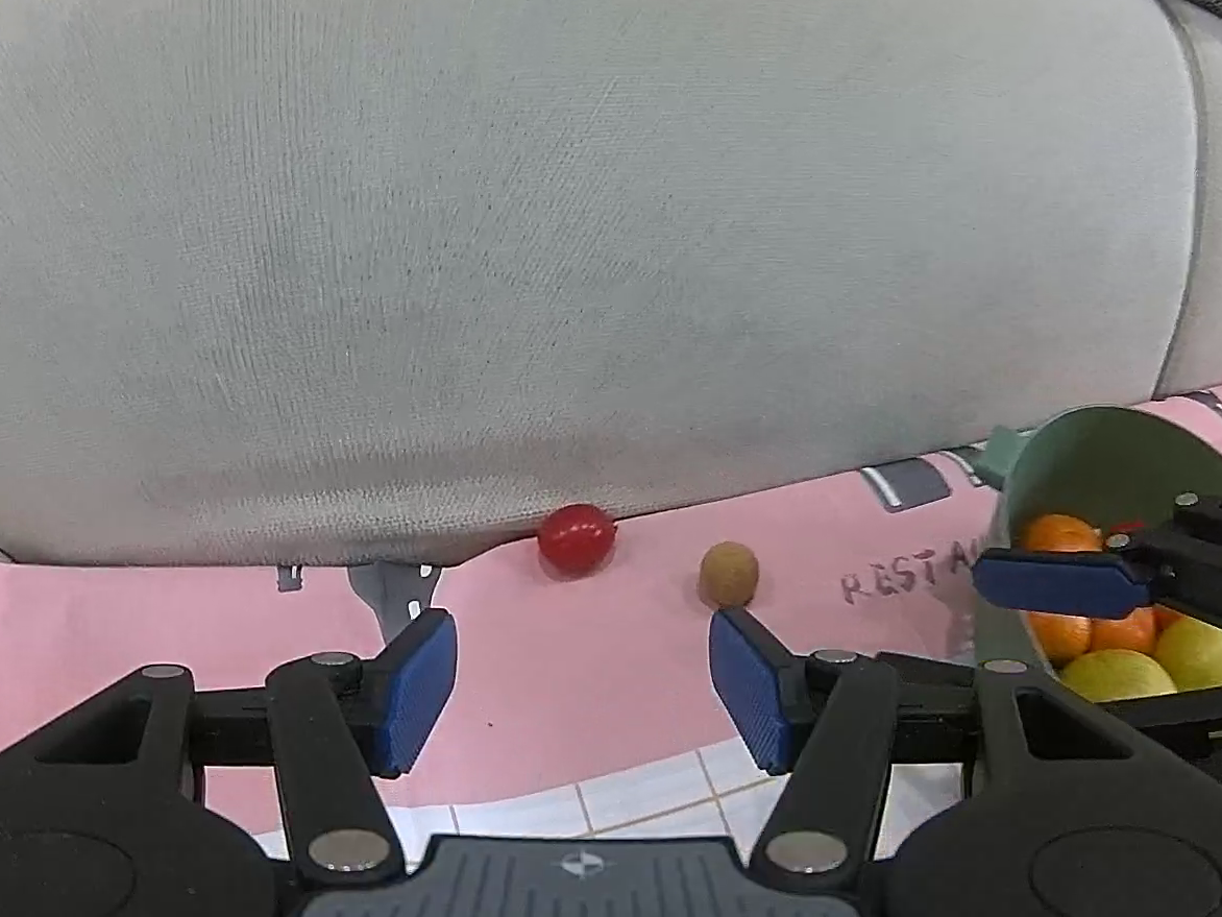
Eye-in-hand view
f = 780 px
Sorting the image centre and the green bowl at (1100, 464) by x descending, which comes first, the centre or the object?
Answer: The object
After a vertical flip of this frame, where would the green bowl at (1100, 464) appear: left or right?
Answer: Right
